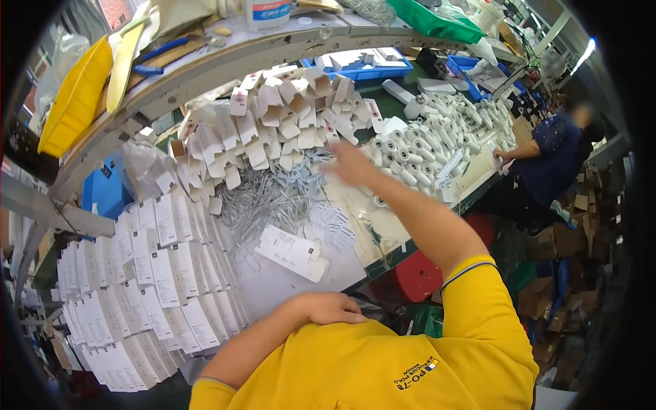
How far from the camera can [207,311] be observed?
37.9 cm

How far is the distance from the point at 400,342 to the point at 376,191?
274 mm

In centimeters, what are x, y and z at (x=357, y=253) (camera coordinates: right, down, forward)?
(13.2, 15.2, 65.4)

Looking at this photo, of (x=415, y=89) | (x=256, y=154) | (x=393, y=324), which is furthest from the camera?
(x=415, y=89)

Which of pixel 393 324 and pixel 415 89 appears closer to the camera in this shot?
pixel 393 324

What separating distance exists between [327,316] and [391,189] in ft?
0.88

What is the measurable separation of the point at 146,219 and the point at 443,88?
1418 mm

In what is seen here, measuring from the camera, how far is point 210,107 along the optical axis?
632mm

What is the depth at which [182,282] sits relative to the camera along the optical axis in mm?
363

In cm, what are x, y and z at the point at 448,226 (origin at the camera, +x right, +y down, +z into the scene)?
(21.1, 3.2, 28.9)

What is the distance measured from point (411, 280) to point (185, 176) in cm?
105.1

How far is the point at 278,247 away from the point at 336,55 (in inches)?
33.23

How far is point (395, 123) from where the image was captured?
76.6 centimetres

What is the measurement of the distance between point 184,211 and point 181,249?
10.6 cm

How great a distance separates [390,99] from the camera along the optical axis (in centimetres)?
82.3

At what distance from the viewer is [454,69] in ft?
3.15

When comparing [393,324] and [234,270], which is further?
[234,270]

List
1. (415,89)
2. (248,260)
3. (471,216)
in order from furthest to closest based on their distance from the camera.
(471,216), (415,89), (248,260)

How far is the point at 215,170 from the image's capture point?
52.3cm

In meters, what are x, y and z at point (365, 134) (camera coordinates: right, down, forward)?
(0.191, -0.284, 0.774)

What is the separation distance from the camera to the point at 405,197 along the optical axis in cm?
35.2

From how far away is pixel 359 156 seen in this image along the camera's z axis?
421 mm

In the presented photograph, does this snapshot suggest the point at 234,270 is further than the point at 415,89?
No
